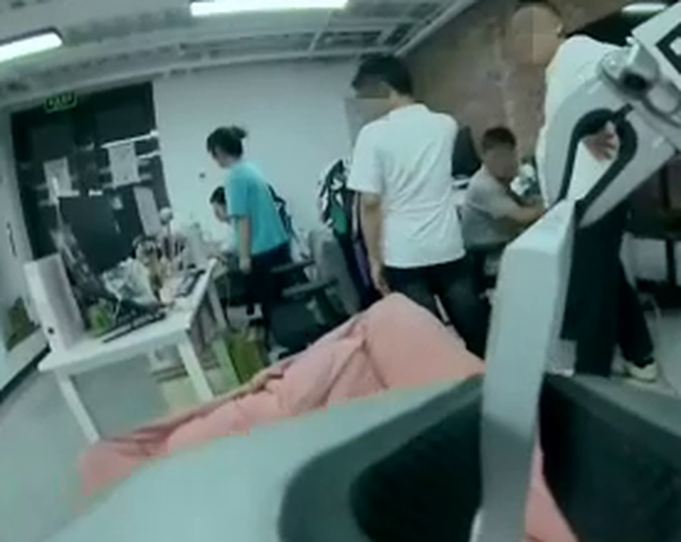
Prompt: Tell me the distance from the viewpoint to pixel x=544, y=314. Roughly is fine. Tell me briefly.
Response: Looks like 0.1 m.

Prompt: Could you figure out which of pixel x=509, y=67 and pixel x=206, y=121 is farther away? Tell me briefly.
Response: I'd go with pixel x=206, y=121.

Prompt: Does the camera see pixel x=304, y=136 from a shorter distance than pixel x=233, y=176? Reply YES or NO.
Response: NO

